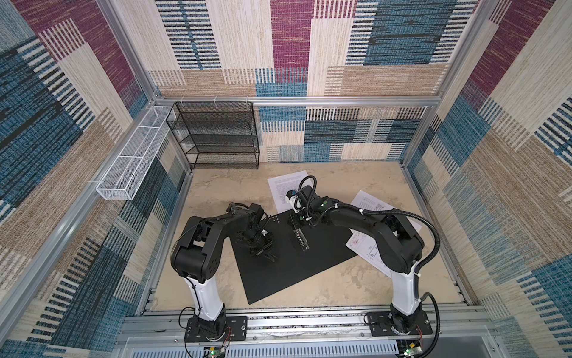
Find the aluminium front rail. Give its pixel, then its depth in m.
(264, 327), 0.761 m
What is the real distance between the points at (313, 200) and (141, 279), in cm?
72.7
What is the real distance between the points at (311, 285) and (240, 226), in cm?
38.2
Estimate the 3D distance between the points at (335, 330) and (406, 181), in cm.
78.6
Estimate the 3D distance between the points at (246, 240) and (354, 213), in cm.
39.8
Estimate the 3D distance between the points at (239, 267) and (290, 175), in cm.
53.3
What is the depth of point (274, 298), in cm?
81.1
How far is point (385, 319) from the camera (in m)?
0.76
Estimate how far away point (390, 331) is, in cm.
73.7
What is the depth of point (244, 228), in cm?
70.3
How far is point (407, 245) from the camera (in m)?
0.53
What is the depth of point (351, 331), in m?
0.75
